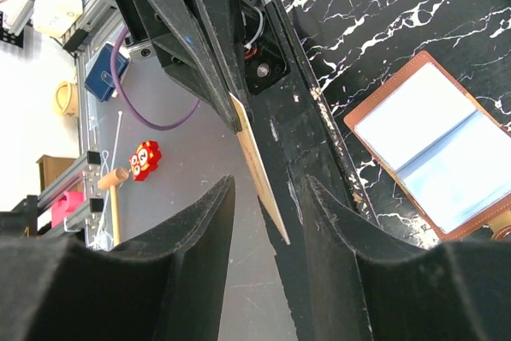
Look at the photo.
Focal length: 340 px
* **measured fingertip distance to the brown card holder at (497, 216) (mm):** 241
